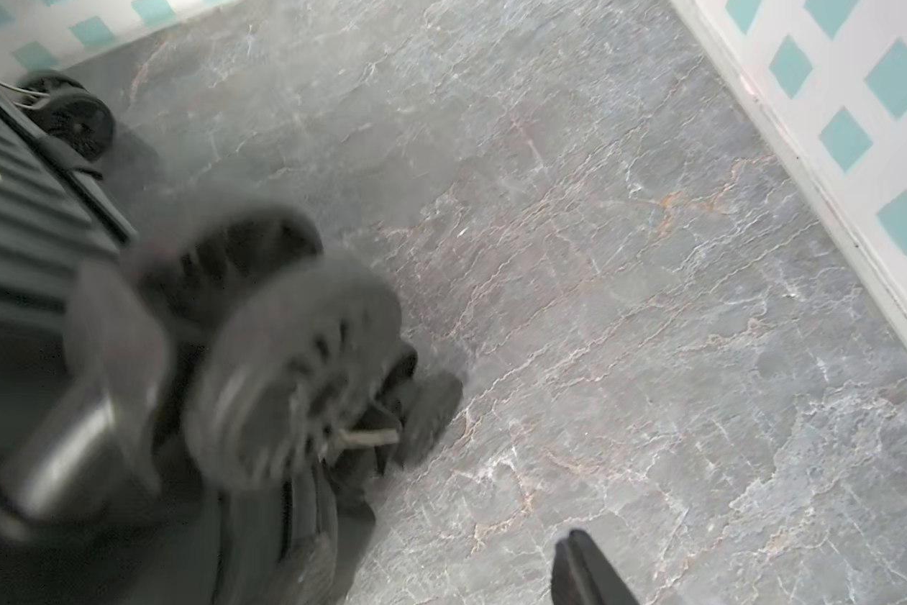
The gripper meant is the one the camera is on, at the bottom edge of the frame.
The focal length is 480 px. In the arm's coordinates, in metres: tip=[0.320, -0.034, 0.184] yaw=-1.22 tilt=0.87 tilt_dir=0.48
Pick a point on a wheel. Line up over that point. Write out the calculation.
Wheel: at (426, 400)
Going straight down, the gripper lands at: (494, 542)
Error right in the picture ≈ -0.036 m
Error up in the picture ≈ 0.068 m
Picture right, in the arm's axes = (cos(yaw), sin(yaw)) = (cos(-1.22), sin(-1.22)) = (0.344, -0.939)
Picture up, in the arm's axes = (-sin(yaw), cos(yaw)) = (0.939, 0.344)
Move = error right × picture right + error up × picture up = -0.036 × (0.344, -0.939) + 0.068 × (0.939, 0.344) = (0.051, 0.057) m
Goal = tip + move = (0.320, -0.034) + (0.051, 0.057) = (0.371, 0.023) m
Distance to move = √(0.051² + 0.057²) = 0.076 m
Lined up before moving (within 0.02 m)? 0.076 ≥ 0.02, so no
